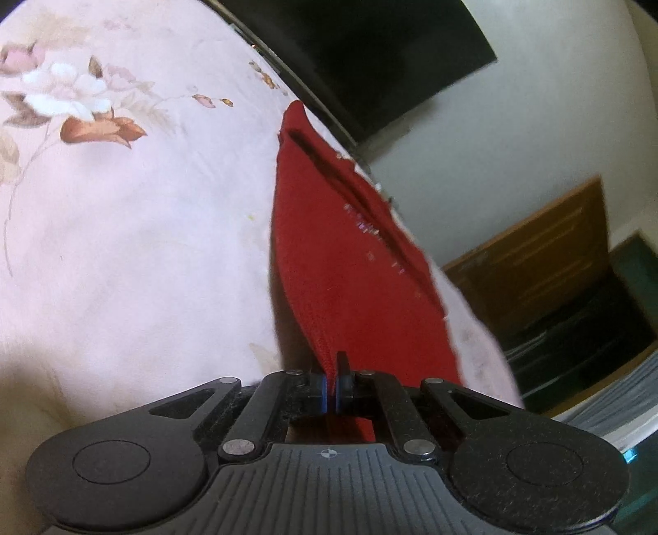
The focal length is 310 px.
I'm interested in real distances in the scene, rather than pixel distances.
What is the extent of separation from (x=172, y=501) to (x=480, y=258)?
185.7 centimetres

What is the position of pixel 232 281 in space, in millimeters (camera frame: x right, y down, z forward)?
(-46, -2, 138)

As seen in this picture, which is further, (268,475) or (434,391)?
(434,391)

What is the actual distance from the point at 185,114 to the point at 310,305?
15.4cm

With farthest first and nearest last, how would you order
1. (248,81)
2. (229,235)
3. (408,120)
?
(408,120) → (248,81) → (229,235)

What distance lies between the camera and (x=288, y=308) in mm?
164

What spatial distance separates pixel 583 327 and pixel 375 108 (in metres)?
3.654

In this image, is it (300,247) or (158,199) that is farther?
(300,247)

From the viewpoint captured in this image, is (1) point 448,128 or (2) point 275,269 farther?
(1) point 448,128

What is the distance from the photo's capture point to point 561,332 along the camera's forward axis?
3.057 m

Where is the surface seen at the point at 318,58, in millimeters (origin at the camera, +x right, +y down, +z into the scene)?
(-43, -787, 852)

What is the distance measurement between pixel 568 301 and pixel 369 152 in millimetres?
1923

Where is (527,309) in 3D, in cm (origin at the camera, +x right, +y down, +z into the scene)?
(144.1, 17.3, 191.8)

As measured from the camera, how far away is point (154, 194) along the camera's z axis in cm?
11.7

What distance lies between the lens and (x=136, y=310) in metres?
0.087

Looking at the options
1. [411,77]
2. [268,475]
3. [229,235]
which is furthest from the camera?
[411,77]

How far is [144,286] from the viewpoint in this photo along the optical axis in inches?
3.72

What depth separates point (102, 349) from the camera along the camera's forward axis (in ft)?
0.238

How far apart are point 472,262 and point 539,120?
3.058ft

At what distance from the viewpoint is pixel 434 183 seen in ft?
4.841

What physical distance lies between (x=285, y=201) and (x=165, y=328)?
15.6 cm

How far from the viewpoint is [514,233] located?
4.989ft

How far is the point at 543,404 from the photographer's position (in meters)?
3.015
